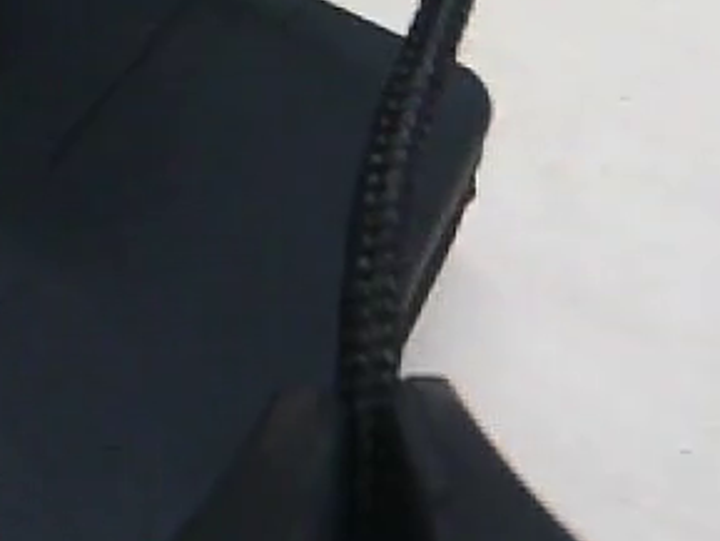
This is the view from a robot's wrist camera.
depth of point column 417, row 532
9.2 cm.
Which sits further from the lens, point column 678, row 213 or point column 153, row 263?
Point column 678, row 213.
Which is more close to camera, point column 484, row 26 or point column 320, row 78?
Point column 320, row 78.
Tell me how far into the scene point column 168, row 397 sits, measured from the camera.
21.7 cm.
